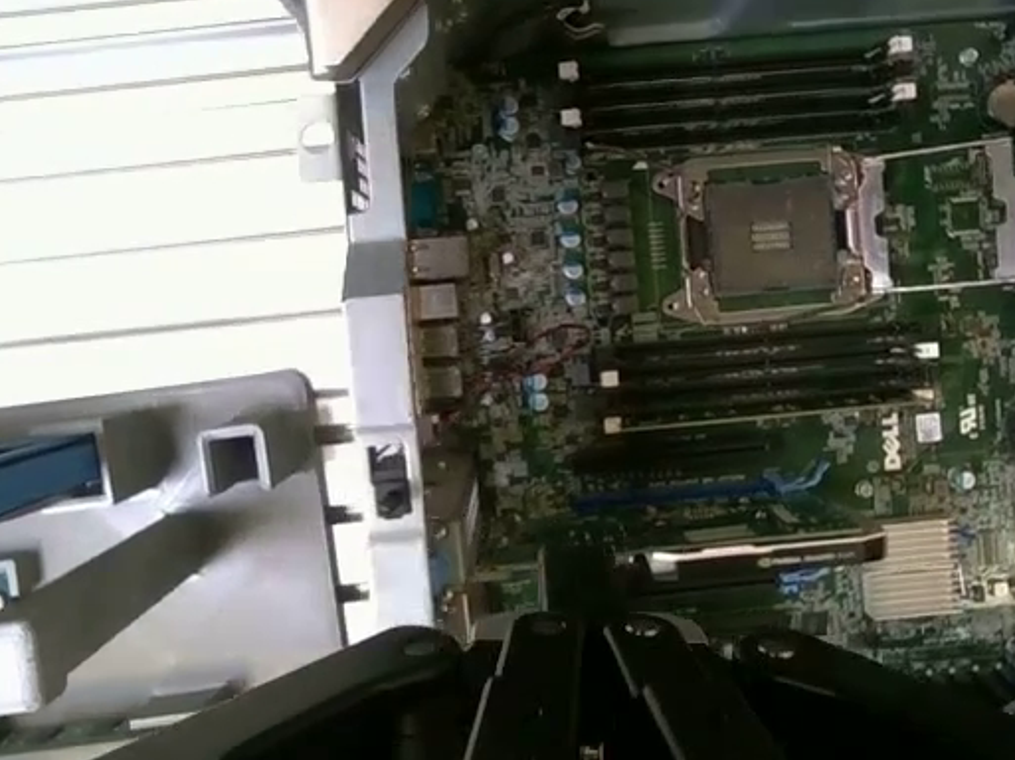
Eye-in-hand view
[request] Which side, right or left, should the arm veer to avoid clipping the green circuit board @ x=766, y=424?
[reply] left
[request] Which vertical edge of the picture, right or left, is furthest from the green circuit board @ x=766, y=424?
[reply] left
